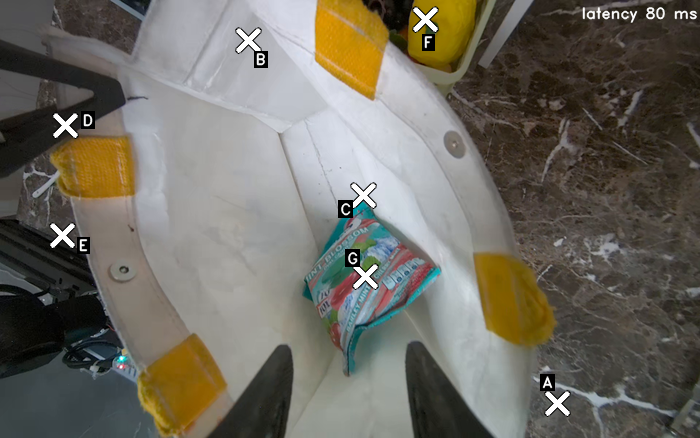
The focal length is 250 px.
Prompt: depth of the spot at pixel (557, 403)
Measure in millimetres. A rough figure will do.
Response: 286 millimeters or so.

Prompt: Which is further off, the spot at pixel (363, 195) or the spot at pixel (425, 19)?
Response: The spot at pixel (363, 195) is further.

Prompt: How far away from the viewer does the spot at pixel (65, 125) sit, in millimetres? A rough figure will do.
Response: 147 millimeters or so.

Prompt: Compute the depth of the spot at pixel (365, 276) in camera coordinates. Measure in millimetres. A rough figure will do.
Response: Close to 229 millimeters.

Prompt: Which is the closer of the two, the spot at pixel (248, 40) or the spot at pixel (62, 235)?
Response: The closer one is the spot at pixel (248, 40).

